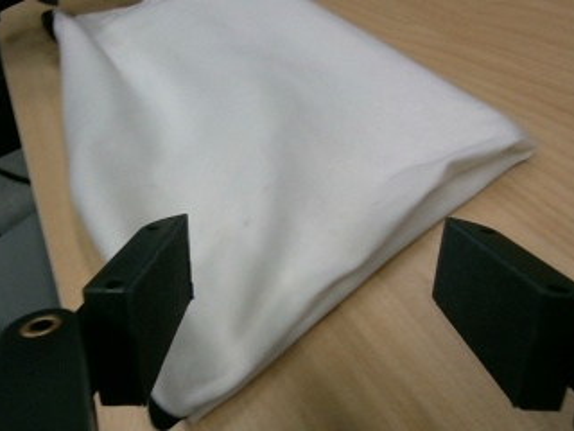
### closest to cam between the surface at <185, 40> and the surface at <343, 379>?
(a) the surface at <185, 40>
(b) the surface at <343, 379>
(b) the surface at <343, 379>

### closest to cam between the surface at <427, 155> and the surface at <146, 367>?
(a) the surface at <146, 367>
(b) the surface at <427, 155>
(a) the surface at <146, 367>

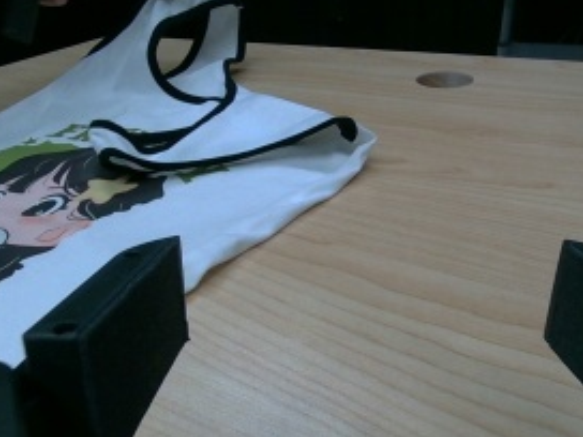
### closest to cam between the surface at <442, 238> and the surface at <324, 369>?
(a) the surface at <324, 369>
(b) the surface at <442, 238>
(a) the surface at <324, 369>

### closest to cam between the surface at <464, 28> and the surface at <506, 425>?
(a) the surface at <464, 28>
(b) the surface at <506, 425>
(b) the surface at <506, 425>

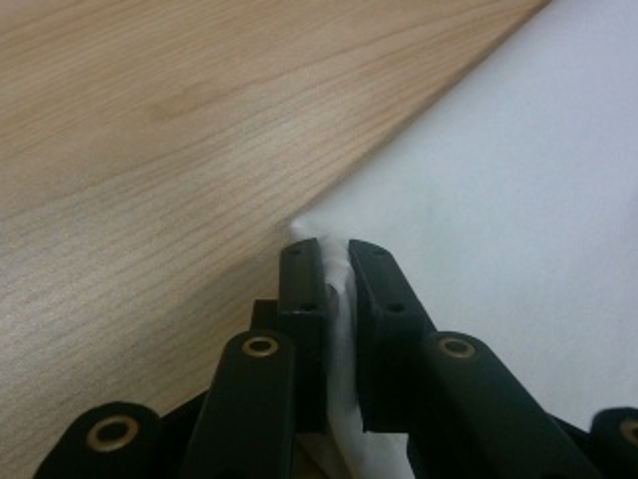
### closest to cam between the surface at <525, 428> and the surface at <333, 326>?
(a) the surface at <525, 428>
(b) the surface at <333, 326>
(a) the surface at <525, 428>

### closest to cam between the surface at <349, 392> and the surface at <373, 222>?
(a) the surface at <349, 392>
(b) the surface at <373, 222>
(a) the surface at <349, 392>

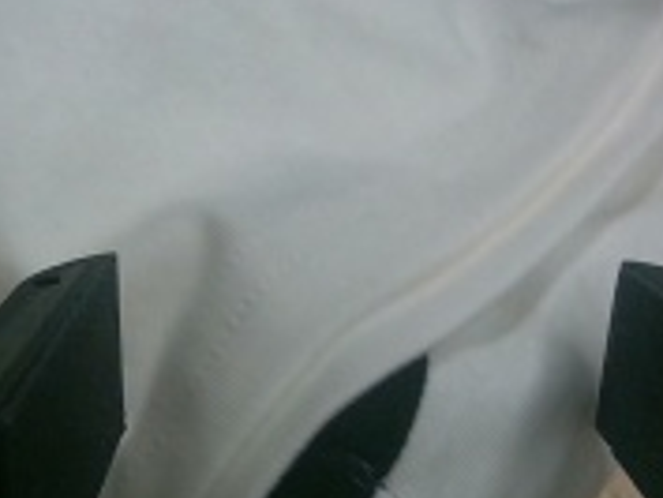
### closest to cam between the surface at <657, 121> and the surface at <54, 181>?
(a) the surface at <54, 181>
(b) the surface at <657, 121>
(a) the surface at <54, 181>

